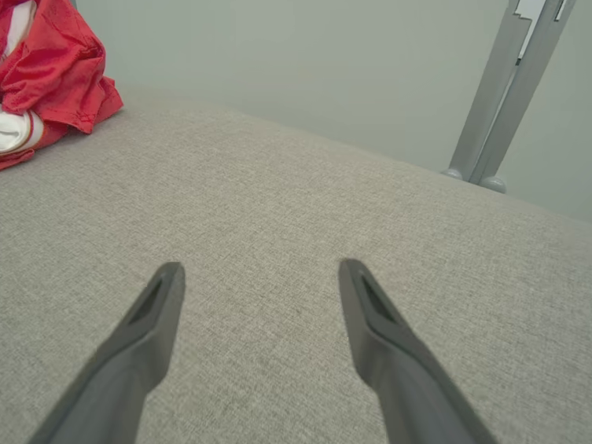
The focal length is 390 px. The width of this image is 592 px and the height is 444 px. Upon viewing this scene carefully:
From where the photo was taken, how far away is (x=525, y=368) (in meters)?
0.19

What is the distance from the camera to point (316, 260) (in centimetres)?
24.1

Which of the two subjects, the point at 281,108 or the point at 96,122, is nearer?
the point at 96,122

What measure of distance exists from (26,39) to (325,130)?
1.727 ft

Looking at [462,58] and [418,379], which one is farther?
[462,58]

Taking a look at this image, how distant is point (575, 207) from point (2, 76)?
0.75 meters

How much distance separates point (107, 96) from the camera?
0.40m

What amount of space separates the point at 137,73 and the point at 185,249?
868 millimetres

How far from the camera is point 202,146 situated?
0.36m

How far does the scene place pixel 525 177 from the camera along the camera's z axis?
64.2cm

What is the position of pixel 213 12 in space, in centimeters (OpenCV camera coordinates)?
(-16.3, -41.4, 76.6)

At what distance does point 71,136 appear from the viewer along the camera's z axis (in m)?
0.36

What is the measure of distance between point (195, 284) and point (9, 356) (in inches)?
3.89

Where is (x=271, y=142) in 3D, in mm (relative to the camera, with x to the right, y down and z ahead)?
(-25, -79, 390)

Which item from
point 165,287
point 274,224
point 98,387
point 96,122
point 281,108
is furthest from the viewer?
point 281,108

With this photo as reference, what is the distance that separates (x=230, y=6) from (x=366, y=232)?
2.147ft

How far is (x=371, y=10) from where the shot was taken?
63.1 centimetres

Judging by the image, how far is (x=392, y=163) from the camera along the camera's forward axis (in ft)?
1.28

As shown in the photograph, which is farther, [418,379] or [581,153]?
[581,153]

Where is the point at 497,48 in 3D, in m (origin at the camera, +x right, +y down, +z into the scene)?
(0.276, -0.240, 0.578)

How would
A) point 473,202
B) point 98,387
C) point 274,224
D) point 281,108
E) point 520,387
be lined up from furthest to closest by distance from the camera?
point 281,108 → point 473,202 → point 274,224 → point 520,387 → point 98,387

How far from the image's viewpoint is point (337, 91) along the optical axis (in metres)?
0.72

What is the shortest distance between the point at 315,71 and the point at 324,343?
2.041ft
